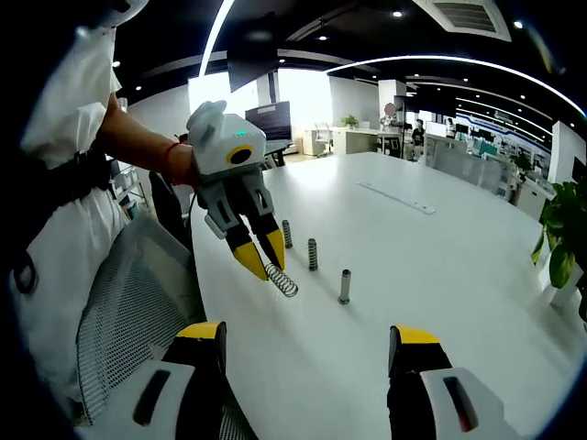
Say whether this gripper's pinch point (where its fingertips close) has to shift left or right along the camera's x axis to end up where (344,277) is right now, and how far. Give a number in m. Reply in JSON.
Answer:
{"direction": "right", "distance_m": 0.050}

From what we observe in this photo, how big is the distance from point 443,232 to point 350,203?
0.876 ft

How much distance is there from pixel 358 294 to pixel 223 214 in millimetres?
218

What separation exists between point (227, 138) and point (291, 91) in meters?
5.026

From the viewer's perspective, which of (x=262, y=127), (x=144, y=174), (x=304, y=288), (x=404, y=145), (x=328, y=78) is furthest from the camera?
(x=328, y=78)

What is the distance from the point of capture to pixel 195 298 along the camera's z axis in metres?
0.314

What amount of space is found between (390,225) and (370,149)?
413.3cm

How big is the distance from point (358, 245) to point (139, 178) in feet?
13.830

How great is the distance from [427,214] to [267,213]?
46.1 centimetres

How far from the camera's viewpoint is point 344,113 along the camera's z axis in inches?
182.33

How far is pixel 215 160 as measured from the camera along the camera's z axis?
168mm

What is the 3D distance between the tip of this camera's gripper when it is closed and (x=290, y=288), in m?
0.077

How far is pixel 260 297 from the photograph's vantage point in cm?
28.5

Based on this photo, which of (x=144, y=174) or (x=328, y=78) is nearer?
(x=144, y=174)

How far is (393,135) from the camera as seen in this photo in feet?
11.153

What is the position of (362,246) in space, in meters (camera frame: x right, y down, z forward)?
(0.120, 0.024, 0.373)

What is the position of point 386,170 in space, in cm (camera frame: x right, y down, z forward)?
(39.6, -29.7, 81.8)

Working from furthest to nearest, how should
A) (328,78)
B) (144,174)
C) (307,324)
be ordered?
(328,78) → (144,174) → (307,324)

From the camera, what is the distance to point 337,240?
0.394 metres

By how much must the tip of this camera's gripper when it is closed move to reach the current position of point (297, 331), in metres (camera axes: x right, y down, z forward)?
(-0.010, 0.065, 0.107)

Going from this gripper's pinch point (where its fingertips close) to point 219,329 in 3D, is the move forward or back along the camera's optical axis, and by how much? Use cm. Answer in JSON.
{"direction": "back", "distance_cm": 3.9}

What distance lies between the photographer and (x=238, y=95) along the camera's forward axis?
10.938 feet

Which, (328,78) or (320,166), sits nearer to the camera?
(320,166)

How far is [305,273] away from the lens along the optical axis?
1.056 ft

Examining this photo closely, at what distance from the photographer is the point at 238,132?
160 millimetres

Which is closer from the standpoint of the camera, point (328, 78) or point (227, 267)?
point (227, 267)

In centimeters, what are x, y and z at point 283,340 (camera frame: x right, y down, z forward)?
(-2.3, 13.6, 22.2)
